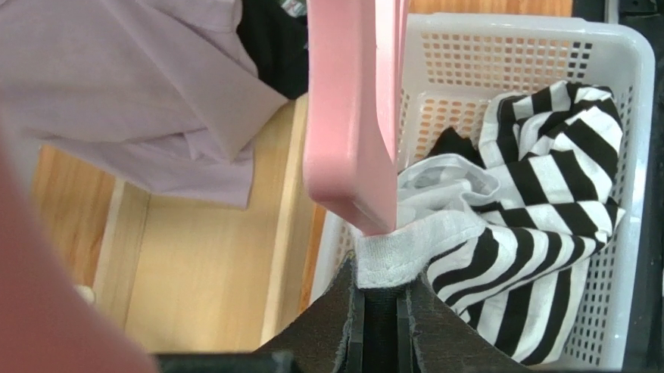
How far away from the viewer does the surface at (192, 255) sit in centimetres?
=> Roughly 62.2 centimetres
In terms of distance from the camera, does the surface at (341, 359) exceed the surface at (47, 36)?
=> No
Find the real distance, not the image one, between the surface at (543, 81) and the surface at (410, 88). Use centimetres.
=> Roughly 14.4 centimetres
Which is at less depth: the surface at (303, 346) or the surface at (600, 227)?
=> The surface at (303, 346)
Find the distance between the surface at (410, 88) and the camera. Use centimetres.
=> Roughly 55.6 centimetres
Taking 85 centimetres as the threshold, is the surface at (543, 81) beyond it from the camera?
=> No
